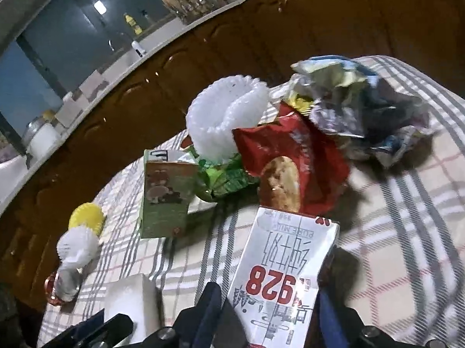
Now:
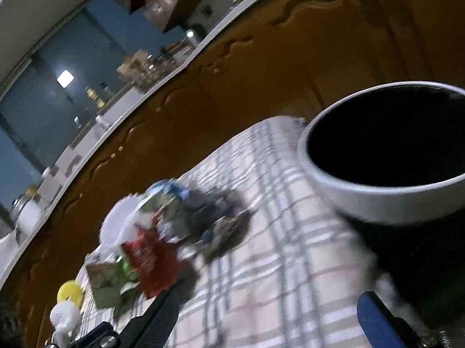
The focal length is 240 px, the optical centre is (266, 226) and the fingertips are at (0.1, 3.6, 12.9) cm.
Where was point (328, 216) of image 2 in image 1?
out of view
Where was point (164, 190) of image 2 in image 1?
[346, 65]
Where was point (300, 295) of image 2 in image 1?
out of view
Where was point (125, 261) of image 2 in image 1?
[209, 166]
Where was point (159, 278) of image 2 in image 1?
[314, 188]
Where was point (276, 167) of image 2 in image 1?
[444, 97]
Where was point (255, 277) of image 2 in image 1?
out of view
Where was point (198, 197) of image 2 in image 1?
[388, 91]
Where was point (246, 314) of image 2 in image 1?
out of view
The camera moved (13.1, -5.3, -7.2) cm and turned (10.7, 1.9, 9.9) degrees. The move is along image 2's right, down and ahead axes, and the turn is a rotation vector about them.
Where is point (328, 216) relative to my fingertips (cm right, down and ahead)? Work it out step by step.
In image 1: out of view, so can't triangulate
Depth by eye ≈ 18.0 cm
Right of the camera ≈ 4.8 cm
Down from the camera ≈ -0.8 cm
Offset = (right, down, depth) − fingertips = (4.8, -0.8, 18.0) − (0.1, 3.6, 12.9) = (4.7, -4.4, 5.1) cm
Between the fingers? no
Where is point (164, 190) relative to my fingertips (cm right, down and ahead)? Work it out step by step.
In image 1: (346, 65)
Lens distortion: too large to triangulate
Depth by eye ≈ 22.1 cm
Right of the camera ≈ -10.1 cm
Down from the camera ≈ -3.5 cm
Offset = (right, down, depth) − fingertips = (-10.1, -3.5, 22.1) − (0.1, 3.6, 12.9) = (-10.2, -7.1, 9.2) cm
Between the fingers? no
